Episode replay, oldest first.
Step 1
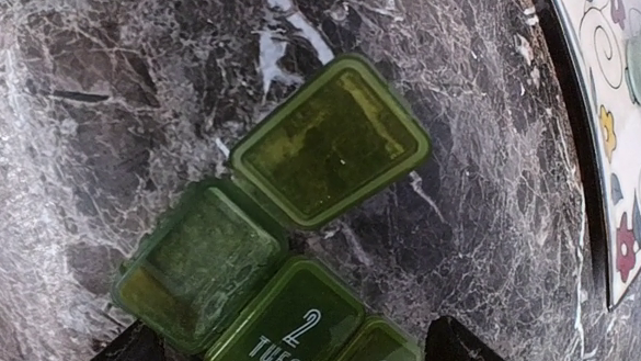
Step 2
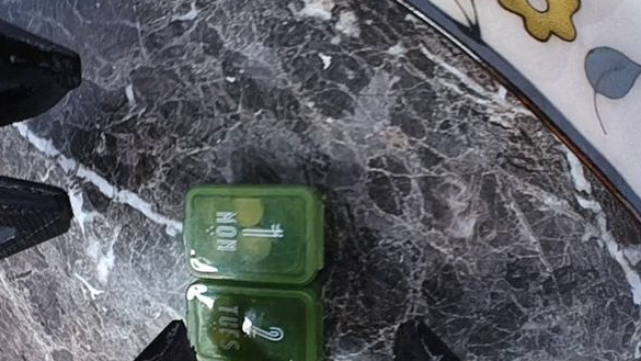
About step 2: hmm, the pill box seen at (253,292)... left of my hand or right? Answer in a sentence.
In the photo, the pill box seen at (253,292) is found to the left of the gripper.

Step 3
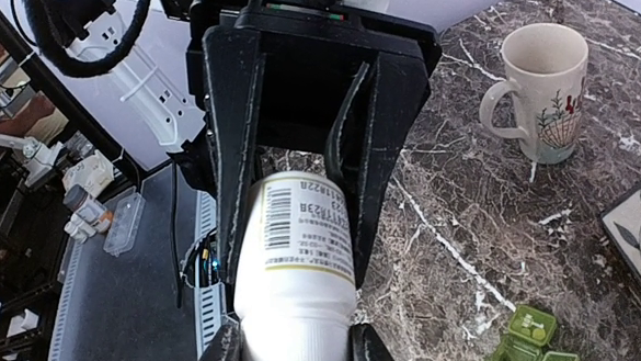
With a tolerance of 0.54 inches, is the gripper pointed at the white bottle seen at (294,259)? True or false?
false

